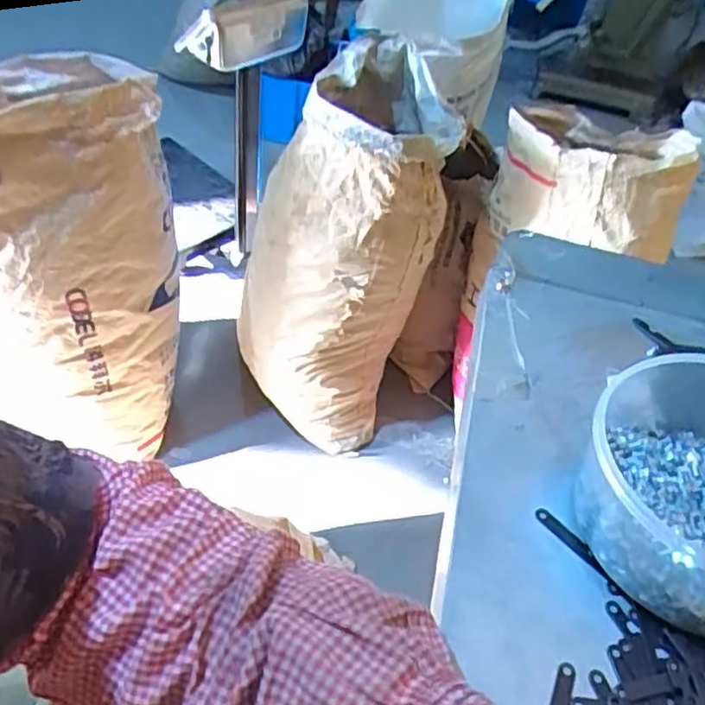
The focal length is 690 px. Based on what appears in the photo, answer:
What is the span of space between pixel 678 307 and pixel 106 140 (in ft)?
2.385

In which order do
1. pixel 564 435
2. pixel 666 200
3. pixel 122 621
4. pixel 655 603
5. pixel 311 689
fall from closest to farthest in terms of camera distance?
pixel 311 689, pixel 122 621, pixel 655 603, pixel 564 435, pixel 666 200

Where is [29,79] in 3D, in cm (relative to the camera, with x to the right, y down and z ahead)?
(-45.7, -38.7, 97.4)

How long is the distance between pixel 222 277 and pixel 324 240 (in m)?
0.633

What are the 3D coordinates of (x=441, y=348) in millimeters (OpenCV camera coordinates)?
(206, -9, 1600)

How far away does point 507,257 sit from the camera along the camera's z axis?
0.528 meters

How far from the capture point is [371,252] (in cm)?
113.3

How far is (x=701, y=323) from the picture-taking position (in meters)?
0.531

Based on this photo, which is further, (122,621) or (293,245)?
(293,245)

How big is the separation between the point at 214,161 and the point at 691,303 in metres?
1.363

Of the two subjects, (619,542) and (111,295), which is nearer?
(619,542)

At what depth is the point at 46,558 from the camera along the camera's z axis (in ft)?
0.986

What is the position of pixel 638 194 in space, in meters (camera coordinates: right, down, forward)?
(0.456, -0.252, 1.099)

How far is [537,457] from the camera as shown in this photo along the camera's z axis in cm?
42.7

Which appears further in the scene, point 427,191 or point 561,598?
point 427,191

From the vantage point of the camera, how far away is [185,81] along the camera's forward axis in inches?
67.32

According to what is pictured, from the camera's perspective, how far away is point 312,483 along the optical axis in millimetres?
1390

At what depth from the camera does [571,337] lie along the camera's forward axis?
0.505m

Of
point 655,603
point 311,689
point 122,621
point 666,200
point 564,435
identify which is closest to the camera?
point 311,689

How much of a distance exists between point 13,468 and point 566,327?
1.241 ft

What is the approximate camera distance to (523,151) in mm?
1230

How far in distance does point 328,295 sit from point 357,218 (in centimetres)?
17.3

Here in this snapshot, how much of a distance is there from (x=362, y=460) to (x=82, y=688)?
1082 millimetres
